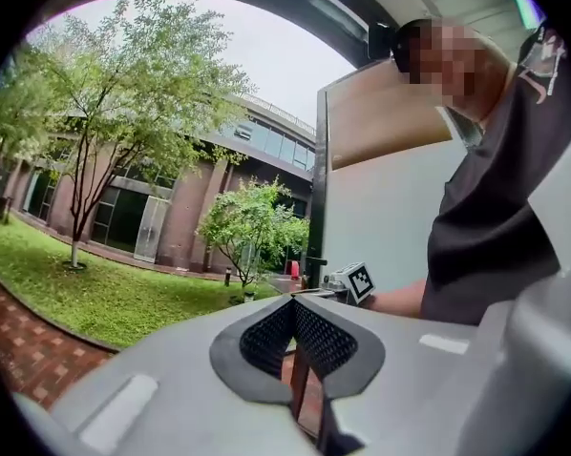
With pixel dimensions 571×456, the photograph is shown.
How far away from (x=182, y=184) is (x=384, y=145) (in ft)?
21.04

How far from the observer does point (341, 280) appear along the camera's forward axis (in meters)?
0.28

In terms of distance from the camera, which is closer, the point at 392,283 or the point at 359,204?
the point at 392,283

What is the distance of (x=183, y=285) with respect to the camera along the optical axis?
3.01 metres

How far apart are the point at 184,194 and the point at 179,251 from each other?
2190 mm

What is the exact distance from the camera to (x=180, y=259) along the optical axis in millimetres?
4615

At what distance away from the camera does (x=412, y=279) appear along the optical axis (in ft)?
1.16

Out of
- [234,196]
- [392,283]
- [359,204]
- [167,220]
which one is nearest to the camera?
[392,283]

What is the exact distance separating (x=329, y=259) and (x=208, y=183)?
609.1 cm

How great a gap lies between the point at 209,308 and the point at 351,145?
288.7 cm

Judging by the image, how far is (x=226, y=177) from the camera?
578.4 centimetres

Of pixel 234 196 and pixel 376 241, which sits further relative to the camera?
pixel 234 196

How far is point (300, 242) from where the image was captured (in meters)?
3.15

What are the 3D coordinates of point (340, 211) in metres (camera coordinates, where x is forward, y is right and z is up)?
(0.609, 0.242, 0.075)

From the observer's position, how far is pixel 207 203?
519.2 centimetres

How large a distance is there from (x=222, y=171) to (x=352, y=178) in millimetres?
6186

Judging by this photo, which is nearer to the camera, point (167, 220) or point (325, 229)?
point (325, 229)

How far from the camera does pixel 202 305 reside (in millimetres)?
2213

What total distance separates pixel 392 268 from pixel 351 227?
0.22 meters

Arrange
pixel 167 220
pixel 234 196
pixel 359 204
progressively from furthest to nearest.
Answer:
pixel 167 220, pixel 234 196, pixel 359 204

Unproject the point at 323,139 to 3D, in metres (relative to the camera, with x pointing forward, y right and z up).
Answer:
(0.775, 0.224, 0.534)

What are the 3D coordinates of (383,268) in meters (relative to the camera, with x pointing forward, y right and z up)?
(0.435, 0.342, -0.142)

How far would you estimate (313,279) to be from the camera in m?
0.63
